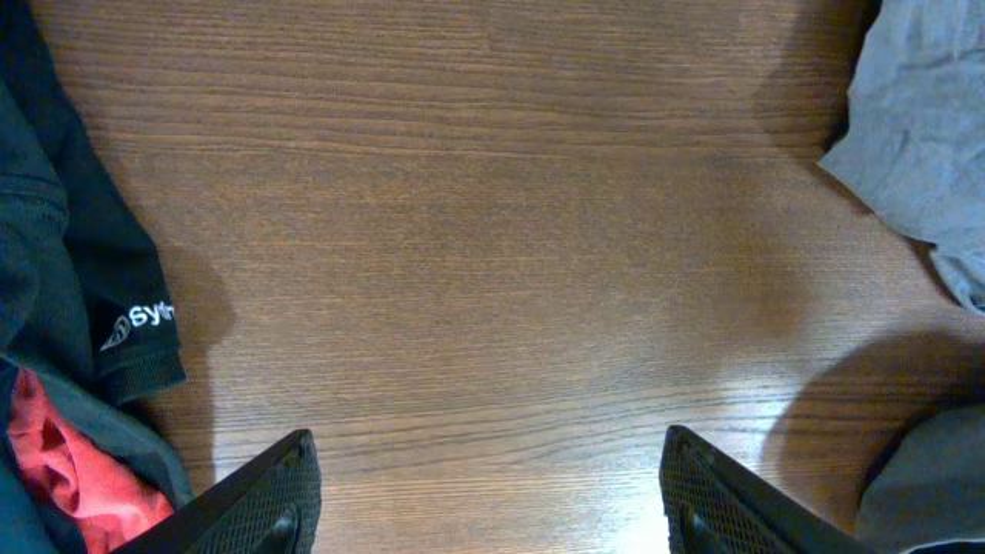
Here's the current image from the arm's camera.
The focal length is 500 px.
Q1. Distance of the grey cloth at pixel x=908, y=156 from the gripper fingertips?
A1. around 292 mm

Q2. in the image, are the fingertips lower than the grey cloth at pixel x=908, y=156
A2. yes

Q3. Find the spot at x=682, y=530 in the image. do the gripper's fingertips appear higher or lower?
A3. higher

